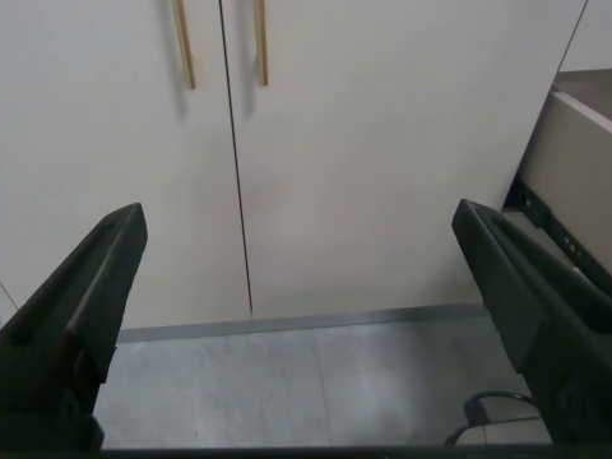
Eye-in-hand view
(1) Along the viewing direction, how far away is the spot at 96,94 (inches)?
Solution: approx. 18.4 inches
(2) Identify the one closer to the camera: the spot at 80,180 or the spot at 189,242.
Solution: the spot at 80,180
(3) Range to the spot at 578,231 (inches)?
Solution: approx. 22.0 inches
(4) What is the Euclidean distance between the spot at 19,233 and the spot at 578,231 (inches)?
Solution: approx. 29.9 inches
(5) How far off is the spot at 19,233 from whoever took this picture (inches)?
Solution: approx. 22.4 inches
(6) Quick check: how far is the spot at 189,242 from the spot at 80,180 (inches)?
Solution: approx. 6.9 inches
(7) how far is the spot at 96,94 from the spot at 77,156 in real life
[inches]
Solution: approx. 3.5 inches
(8) Going by depth from the camera, is the spot at 77,156 the nearer one relative to the spot at 431,375? (Y/N)
Solution: Y
